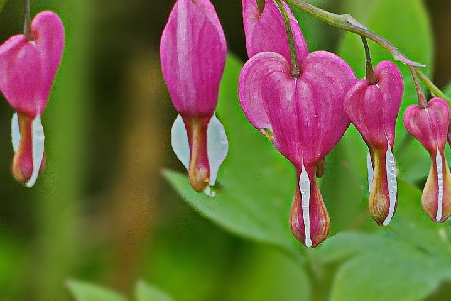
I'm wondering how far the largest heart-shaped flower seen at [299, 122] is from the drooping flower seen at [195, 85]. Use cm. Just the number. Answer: 1.4
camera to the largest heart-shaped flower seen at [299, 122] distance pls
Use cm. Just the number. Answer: 12.3
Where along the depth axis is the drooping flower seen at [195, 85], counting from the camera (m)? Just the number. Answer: 0.125
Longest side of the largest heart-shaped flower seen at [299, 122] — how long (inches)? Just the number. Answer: 0.9
